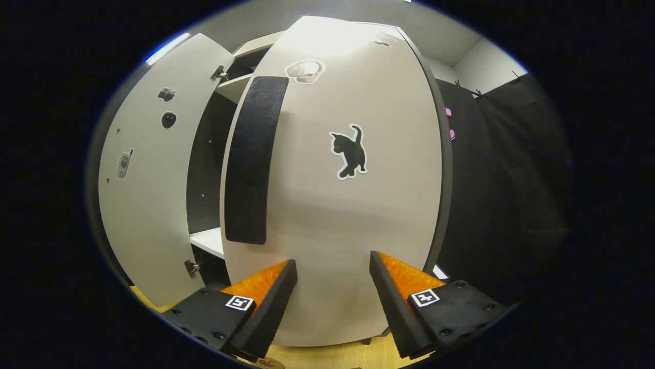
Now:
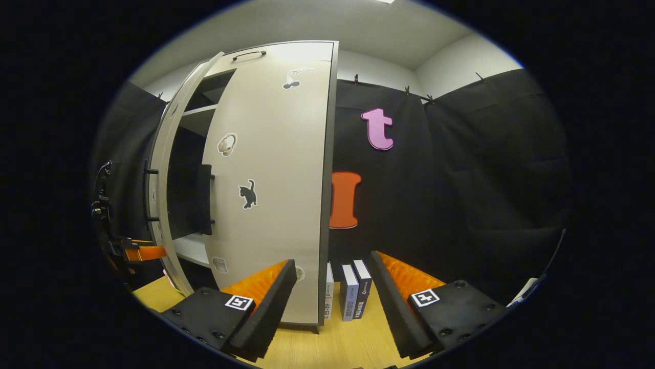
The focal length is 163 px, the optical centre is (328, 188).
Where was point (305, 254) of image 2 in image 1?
[421, 257]
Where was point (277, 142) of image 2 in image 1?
[389, 87]
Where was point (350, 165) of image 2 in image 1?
hidden
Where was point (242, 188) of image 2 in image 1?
[339, 138]
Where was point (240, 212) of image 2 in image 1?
[331, 185]
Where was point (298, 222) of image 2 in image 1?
[425, 204]
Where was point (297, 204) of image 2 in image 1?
[426, 175]
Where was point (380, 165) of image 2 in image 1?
hidden
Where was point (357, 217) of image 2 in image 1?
hidden
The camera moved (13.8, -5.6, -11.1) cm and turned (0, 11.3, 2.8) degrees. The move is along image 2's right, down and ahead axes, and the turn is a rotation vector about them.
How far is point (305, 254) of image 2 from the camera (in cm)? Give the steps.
Same point in image 1: (421, 257)
Lens distortion: too large to triangulate
Depth by eye ≈ 30.5 cm
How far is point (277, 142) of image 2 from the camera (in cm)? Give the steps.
Same point in image 1: (389, 87)
Lens distortion: too large to triangulate
Depth by eye ≈ 29.3 cm
